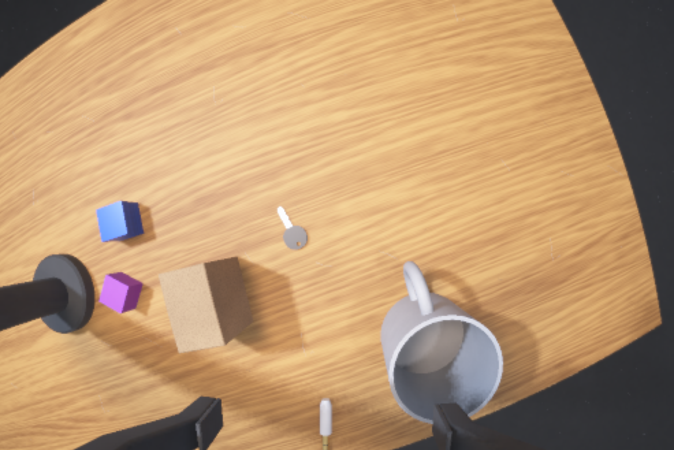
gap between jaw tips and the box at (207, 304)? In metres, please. The fingertips are 0.170 metres from the box at (207, 304).
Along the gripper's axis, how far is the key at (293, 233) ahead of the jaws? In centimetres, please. About 21.9 centimetres, forward only.
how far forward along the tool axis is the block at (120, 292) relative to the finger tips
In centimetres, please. Roughly 19.5 centimetres ahead of the tips.
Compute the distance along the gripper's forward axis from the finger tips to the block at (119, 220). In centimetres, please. 19.1 centimetres.
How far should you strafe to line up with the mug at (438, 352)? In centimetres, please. It comes to 9.3 centimetres right.
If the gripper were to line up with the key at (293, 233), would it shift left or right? My answer: left.
